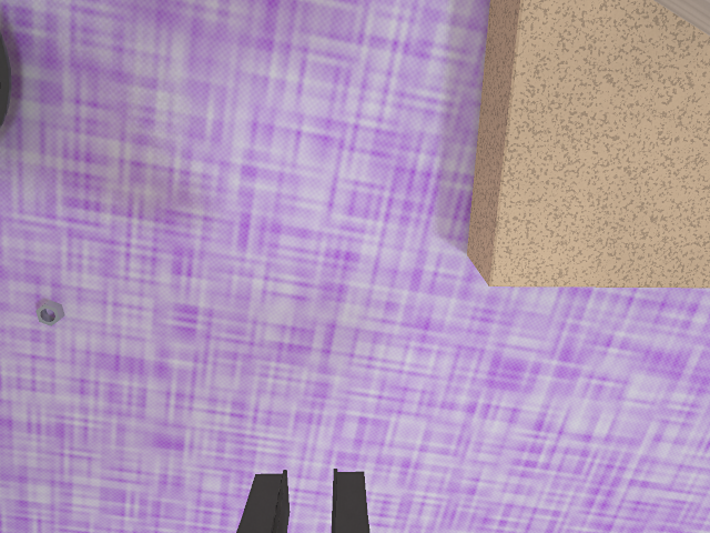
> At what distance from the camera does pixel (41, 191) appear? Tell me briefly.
It's roughly 0.227 metres from the lens.
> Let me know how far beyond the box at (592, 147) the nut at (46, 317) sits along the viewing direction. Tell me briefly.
The nut at (46, 317) is farther by 0.058 metres.
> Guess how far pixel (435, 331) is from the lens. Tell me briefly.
Close to 0.254 metres.
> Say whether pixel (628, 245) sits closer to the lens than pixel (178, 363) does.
Yes
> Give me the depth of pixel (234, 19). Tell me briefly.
About 0.207 metres from the camera.
